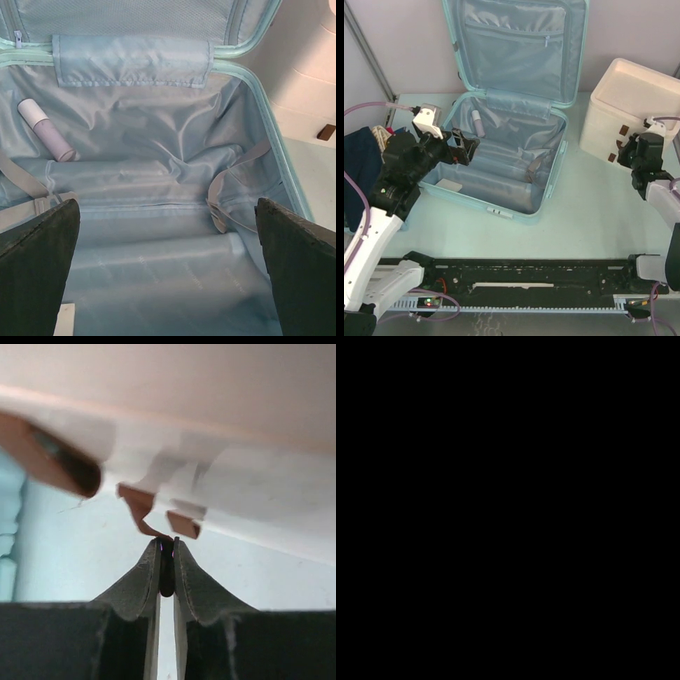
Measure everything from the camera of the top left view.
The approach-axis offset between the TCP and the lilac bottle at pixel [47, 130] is 263 mm.
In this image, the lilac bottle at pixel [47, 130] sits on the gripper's left.
